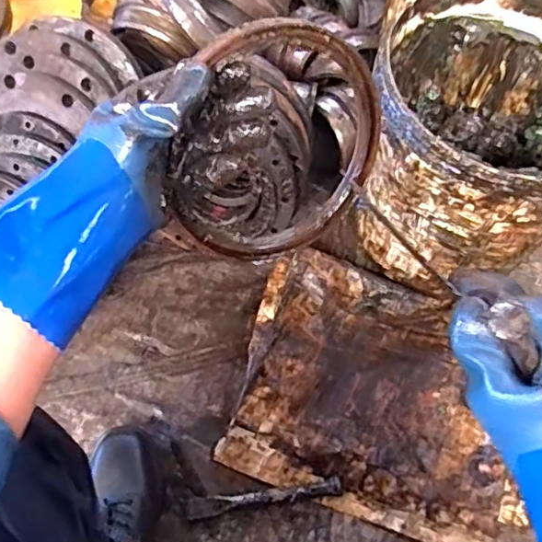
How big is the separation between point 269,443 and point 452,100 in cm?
55.6

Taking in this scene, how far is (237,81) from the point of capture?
392 mm

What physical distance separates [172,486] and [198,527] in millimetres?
63

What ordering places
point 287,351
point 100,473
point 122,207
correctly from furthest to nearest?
point 287,351, point 100,473, point 122,207

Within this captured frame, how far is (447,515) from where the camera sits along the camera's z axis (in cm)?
71.4

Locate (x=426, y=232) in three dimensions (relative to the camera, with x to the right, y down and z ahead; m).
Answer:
(0.194, -0.048, 0.717)

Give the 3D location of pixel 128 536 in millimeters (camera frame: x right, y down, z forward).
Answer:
(-159, 296, 636)

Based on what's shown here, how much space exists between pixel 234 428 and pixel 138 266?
0.962 feet

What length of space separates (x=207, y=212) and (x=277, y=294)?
0.543 ft

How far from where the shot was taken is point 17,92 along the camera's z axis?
0.793 metres

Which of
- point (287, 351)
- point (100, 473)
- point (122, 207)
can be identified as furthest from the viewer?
point (287, 351)

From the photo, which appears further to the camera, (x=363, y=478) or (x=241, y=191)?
(x=241, y=191)

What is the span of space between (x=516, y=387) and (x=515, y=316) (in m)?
0.051

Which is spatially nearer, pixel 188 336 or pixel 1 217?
pixel 1 217

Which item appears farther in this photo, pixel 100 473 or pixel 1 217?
pixel 100 473

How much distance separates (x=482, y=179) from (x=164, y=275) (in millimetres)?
490

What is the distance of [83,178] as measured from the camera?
0.352m

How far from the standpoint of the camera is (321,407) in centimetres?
77.0

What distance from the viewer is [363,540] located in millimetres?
720

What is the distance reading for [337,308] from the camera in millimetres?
831

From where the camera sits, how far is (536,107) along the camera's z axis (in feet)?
2.598

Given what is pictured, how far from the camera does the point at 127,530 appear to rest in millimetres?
644

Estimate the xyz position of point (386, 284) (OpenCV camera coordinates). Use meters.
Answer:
(0.173, 0.021, 0.860)
